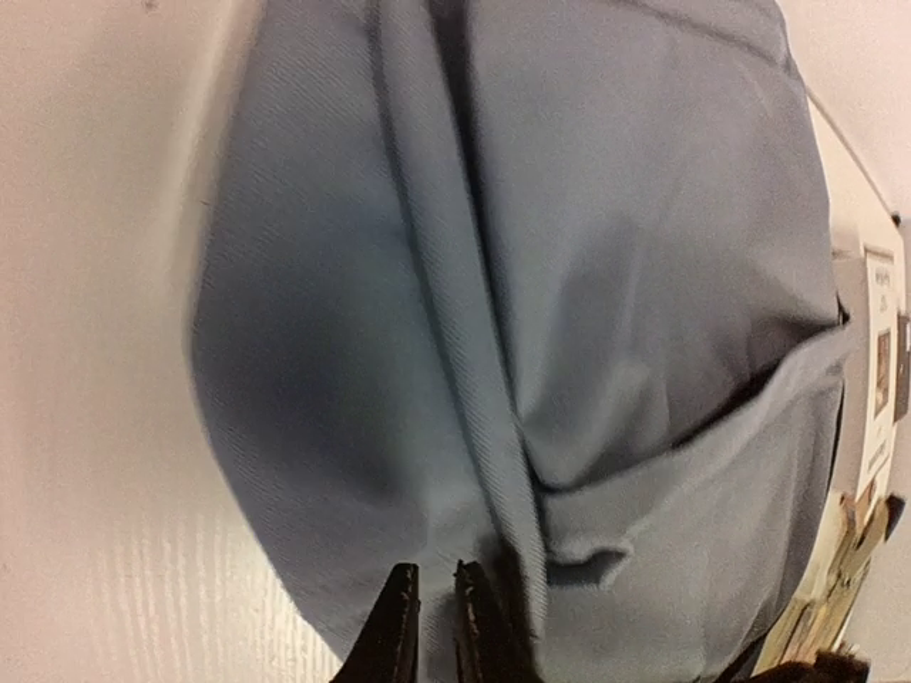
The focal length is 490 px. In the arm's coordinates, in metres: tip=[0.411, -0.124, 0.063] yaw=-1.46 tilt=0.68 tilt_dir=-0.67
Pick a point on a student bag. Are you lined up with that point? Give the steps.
Student bag: pixel (570, 285)
Going straight down, the gripper lands at: (356, 502)
Offset right in the picture ≈ 0.076 m
Offset up in the picture ≈ 0.070 m
Picture right, in the arm's axes = (cos(yaw), sin(yaw)) = (cos(-1.46), sin(-1.46)) = (0.111, -0.994)
Picture up, in the arm's axes = (-sin(yaw), cos(yaw)) = (0.994, 0.111)
Move = offset right × picture right + offset up × picture up = 0.076 × (0.111, -0.994) + 0.070 × (0.994, 0.111) = (0.078, -0.068) m
Target = tip + move = (0.411, -0.124) + (0.078, -0.068) = (0.489, -0.192) m
Length of the move = √(0.078² + (-0.068)²) = 0.103 m
Lined up (within 0.02 m)? 0.103 ≥ 0.02, so no
